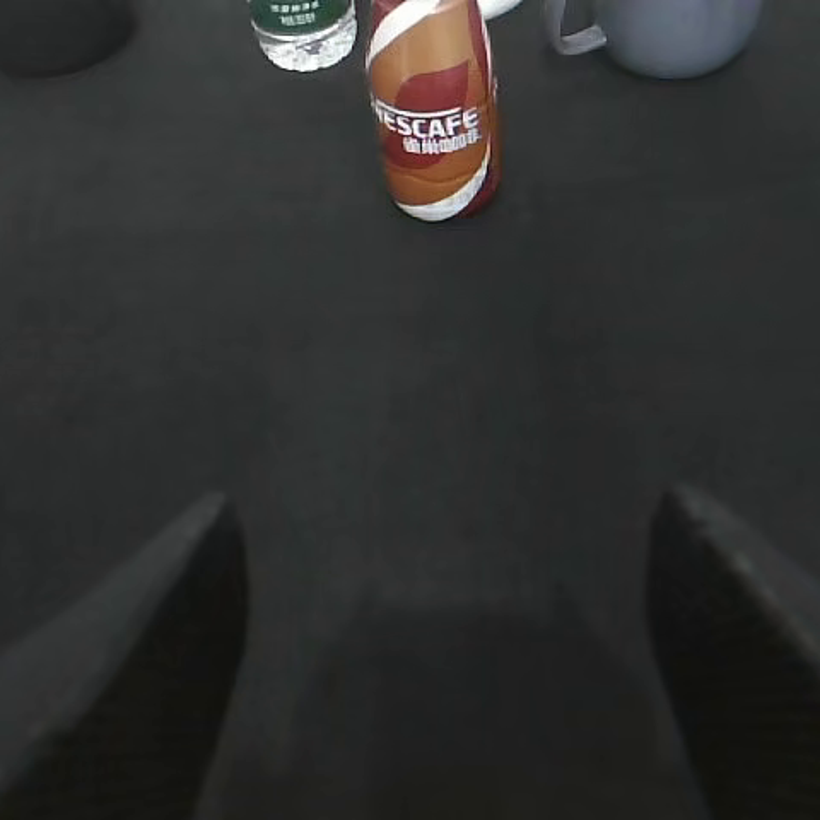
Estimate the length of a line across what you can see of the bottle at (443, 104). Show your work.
Physical span ≈ 4.9 cm
Edge pixels: (375, 115), (497, 97)
Apparent span = √((497 − 375)² + (115 − 97)²) = 123 px
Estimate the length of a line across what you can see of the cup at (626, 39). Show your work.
Physical span ≈ 9.6 cm
Edge pixels: (549, 39), (749, 39)
Apparent span = 749 − 549 = 200 px
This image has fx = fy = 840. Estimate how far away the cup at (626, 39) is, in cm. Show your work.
Distance from the camera = focal length × physical span ÷ apparent span = 840 × 9.6 ÷ 200 = 40.3 cm
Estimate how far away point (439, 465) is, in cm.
29.0
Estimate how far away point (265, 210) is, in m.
0.387
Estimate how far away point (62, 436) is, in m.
0.318
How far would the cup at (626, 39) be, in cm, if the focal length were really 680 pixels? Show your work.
Distance from the camera = focal length × physical span ÷ apparent span = 680 × 9.6 ÷ 200 = 32.6 cm
